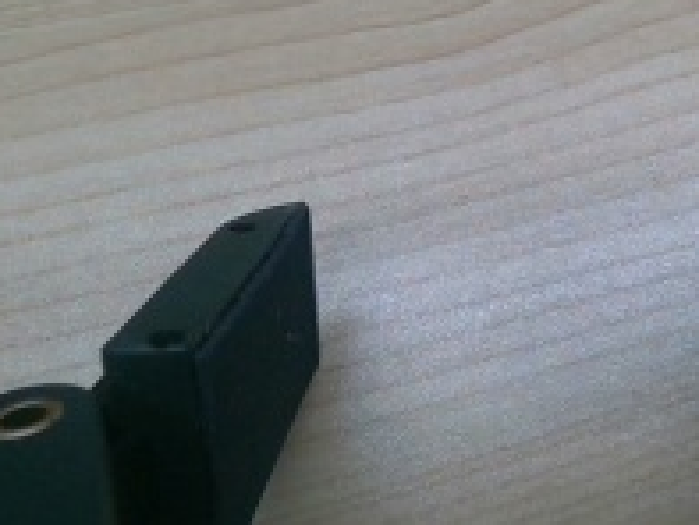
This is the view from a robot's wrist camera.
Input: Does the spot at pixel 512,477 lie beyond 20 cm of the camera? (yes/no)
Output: no
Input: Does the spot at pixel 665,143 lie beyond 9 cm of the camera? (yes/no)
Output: yes
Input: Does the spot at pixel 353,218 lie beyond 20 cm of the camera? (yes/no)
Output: no
